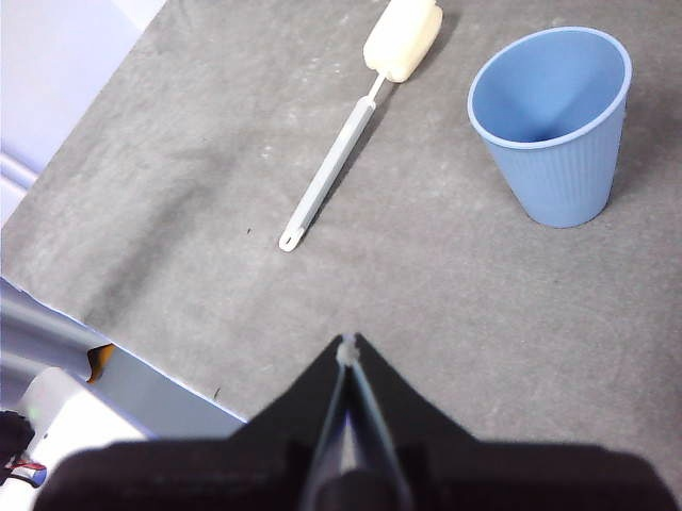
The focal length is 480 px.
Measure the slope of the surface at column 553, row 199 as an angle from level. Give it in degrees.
Around 84°
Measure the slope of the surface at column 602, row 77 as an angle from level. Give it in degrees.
Around 75°
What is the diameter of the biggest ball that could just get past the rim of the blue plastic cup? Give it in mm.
Around 77 mm
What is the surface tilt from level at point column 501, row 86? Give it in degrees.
Around 80°
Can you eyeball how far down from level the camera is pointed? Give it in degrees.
Around 50°
